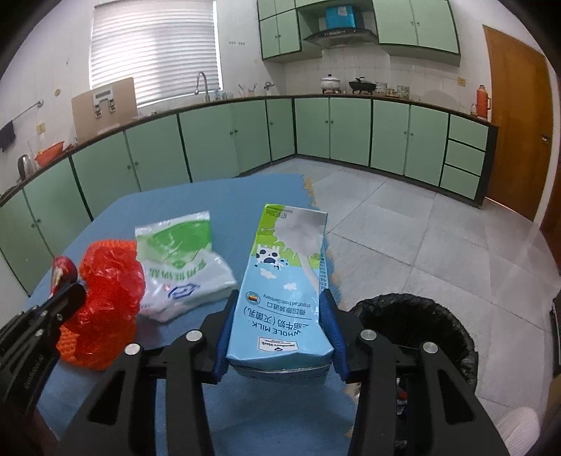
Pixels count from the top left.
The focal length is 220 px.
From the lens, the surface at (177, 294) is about 20 centimetres away.
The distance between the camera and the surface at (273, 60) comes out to 218 centimetres.
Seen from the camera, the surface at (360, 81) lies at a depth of 162 centimetres.
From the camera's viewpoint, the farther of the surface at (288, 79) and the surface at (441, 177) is the surface at (288, 79).
